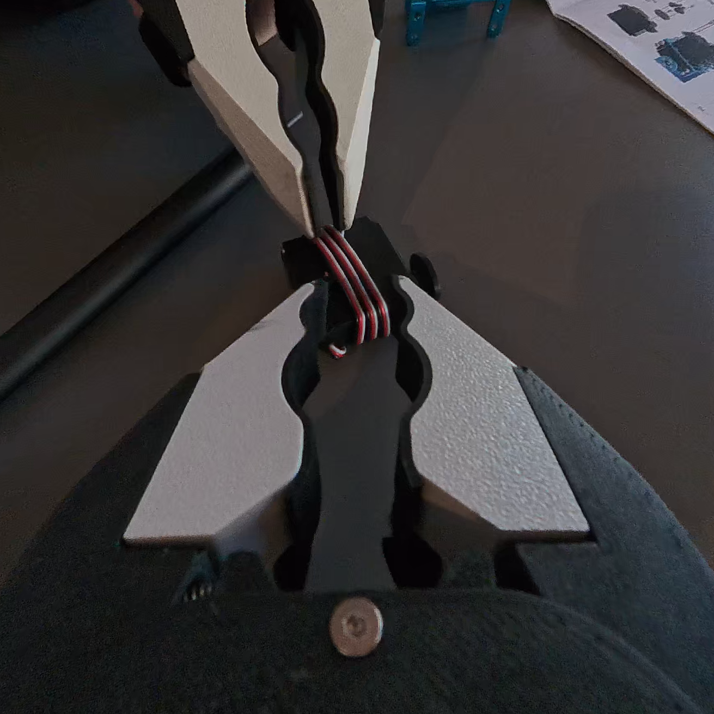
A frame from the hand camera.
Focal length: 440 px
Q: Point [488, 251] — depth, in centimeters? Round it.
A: Point [488, 251] sits about 19 centimeters away.
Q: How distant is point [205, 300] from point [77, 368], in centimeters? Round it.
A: Roughly 5 centimeters in a straight line.
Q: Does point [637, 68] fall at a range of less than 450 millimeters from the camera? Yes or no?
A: Yes.
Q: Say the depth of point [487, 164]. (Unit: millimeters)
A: 208 millimeters from the camera.
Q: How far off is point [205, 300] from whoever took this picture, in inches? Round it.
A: It's roughly 7 inches from the lens.
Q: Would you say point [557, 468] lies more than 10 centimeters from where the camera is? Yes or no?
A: No.
